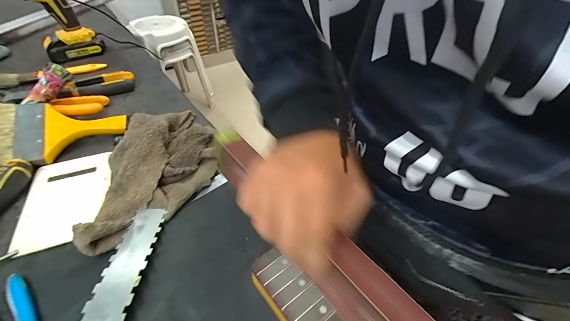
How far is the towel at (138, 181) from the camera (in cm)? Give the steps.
Edges: (180, 111), (104, 253)
True size ≈ 20.9 cm
Apparent size = sqrt((180 - 104)^2 + (253 - 111)^2) = 161 px
Focal length ≈ 270 px
Distance = focal length * true size / apparent size = 270 * 20.9 / 161 = 35.0 cm
